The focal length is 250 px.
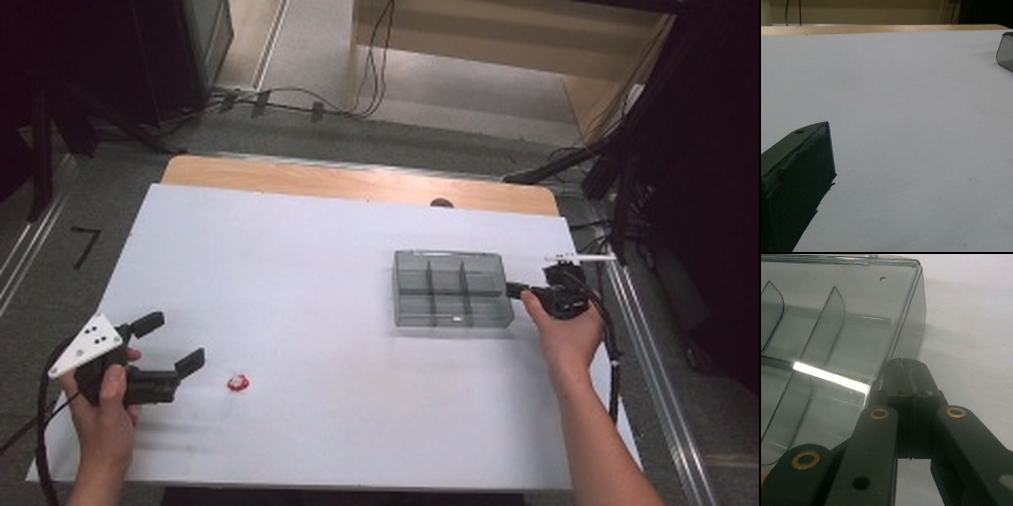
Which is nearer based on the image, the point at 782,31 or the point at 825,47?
the point at 825,47

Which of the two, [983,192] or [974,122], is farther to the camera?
[974,122]

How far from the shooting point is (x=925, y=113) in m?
0.24

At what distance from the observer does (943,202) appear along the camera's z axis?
16.1cm

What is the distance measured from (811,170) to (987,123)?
204mm

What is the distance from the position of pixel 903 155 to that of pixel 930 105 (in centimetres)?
8.5

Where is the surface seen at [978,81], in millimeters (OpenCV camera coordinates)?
(123, -60, 320)

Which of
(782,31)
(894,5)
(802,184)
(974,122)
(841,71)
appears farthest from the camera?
(894,5)

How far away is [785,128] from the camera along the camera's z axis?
207mm

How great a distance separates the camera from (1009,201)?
0.541 feet

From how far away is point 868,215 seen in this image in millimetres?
151

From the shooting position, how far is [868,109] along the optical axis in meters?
0.24

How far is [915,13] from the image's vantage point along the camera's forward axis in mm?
1722

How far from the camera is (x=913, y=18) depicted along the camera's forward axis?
1.74 metres

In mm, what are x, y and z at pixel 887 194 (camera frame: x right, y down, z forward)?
(1, 45, 163)

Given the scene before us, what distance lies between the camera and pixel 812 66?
0.30 m

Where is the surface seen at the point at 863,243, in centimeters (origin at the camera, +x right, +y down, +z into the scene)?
(-1.2, 6.3, 13.7)

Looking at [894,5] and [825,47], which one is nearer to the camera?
[825,47]

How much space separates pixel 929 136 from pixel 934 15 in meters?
1.81

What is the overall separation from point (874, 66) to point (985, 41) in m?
0.28

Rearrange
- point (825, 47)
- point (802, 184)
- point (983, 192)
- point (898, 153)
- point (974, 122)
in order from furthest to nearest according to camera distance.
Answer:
point (825, 47)
point (974, 122)
point (898, 153)
point (983, 192)
point (802, 184)

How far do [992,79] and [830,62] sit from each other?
0.700ft

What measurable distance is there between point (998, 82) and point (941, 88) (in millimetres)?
95
